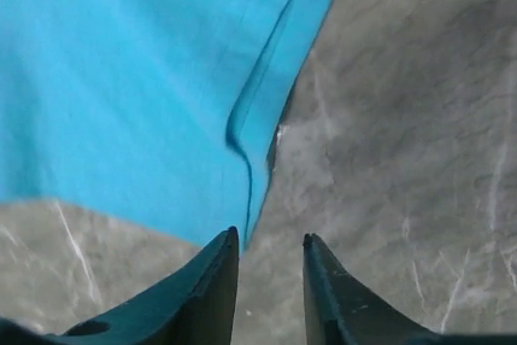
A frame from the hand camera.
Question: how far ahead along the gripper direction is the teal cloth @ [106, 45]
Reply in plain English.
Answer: Still 7.8 centimetres.

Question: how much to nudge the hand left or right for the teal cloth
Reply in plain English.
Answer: It comes to 6.7 centimetres left.

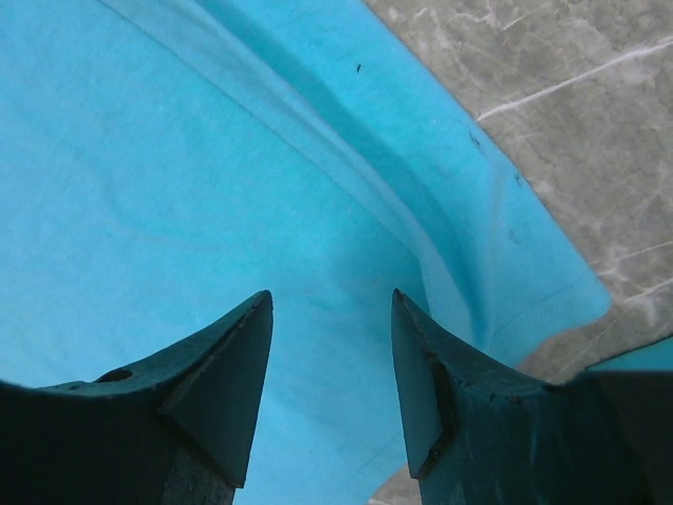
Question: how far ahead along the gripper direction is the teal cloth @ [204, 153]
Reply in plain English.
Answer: Still 6.7 centimetres.

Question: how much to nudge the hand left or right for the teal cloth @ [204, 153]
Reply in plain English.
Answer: It comes to 5.7 centimetres left.

